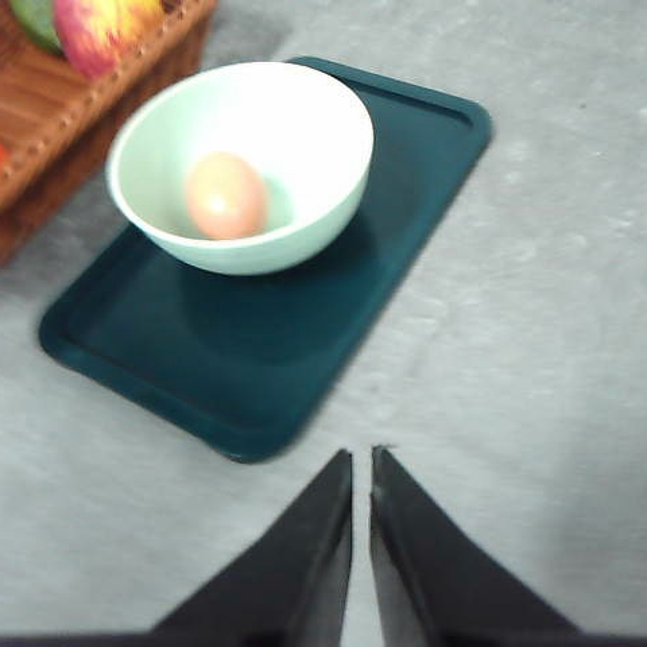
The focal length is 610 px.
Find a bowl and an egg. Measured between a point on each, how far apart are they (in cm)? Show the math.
Bowl: at (287, 117), depth ≈ 34.3 cm
Egg: at (224, 192), depth ≈ 31.5 cm
Difference across the image ≈ 5.6 cm
Depth difference = 34.3 − 31.5 = 2.8 cm
Total distance = √(difference across the image² + depth difference²) = √(5.6² + 2.8²) = 6.3 cm
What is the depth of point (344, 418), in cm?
29.5
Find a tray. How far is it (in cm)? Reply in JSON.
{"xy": [233, 357], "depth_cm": 31.3}
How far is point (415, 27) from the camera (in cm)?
45.5
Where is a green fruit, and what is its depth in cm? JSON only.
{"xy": [30, 20], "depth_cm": 41.0}
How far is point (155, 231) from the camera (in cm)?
27.3
